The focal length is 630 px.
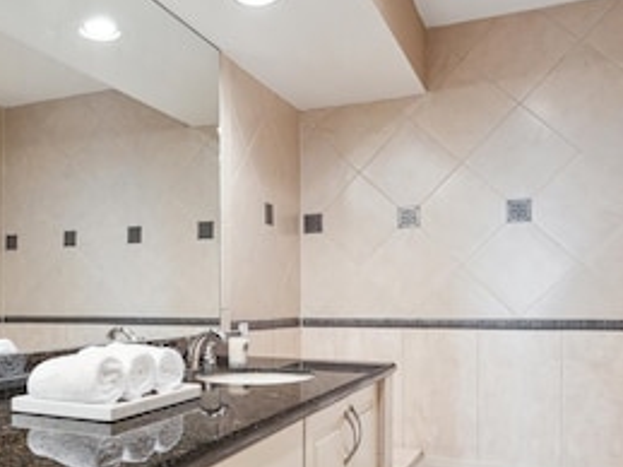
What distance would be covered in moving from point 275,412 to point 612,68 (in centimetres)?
214

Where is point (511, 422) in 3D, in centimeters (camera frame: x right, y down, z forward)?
(80, 80, 268)

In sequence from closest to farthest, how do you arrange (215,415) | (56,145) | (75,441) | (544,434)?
(75,441), (215,415), (56,145), (544,434)

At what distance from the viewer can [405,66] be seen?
2.62m

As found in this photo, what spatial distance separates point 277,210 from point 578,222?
3.91ft

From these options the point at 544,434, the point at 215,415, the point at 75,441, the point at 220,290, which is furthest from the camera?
the point at 544,434

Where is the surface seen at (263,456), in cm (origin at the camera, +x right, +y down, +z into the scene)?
(-10, 44, 120)

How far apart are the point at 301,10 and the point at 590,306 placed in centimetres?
159

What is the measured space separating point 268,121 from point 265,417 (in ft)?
5.75

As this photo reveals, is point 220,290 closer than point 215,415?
No

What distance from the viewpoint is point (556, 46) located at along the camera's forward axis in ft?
9.28

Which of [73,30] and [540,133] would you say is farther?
[540,133]

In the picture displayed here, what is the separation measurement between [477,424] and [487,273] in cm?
64

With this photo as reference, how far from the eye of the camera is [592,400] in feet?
8.55

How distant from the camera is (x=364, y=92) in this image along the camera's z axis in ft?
9.54

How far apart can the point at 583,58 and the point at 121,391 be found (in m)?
2.34

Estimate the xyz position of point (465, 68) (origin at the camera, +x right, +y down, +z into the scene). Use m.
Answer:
(0.62, -0.67, 2.92)

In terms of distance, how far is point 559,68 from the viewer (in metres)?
2.81

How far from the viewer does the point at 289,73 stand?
262cm

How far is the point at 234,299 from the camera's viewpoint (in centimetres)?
231

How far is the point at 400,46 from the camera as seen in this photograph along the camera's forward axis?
8.02 feet

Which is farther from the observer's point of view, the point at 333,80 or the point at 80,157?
the point at 333,80

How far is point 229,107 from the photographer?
2.40 m
